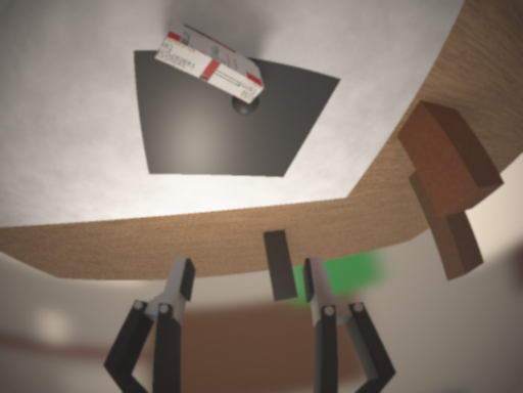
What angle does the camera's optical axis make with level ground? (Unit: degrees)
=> About 29 degrees
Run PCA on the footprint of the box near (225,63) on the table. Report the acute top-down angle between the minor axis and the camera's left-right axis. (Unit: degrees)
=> About 45 degrees
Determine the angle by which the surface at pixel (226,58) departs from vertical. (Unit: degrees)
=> About 1 degree
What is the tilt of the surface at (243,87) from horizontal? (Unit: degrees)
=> About 0 degrees
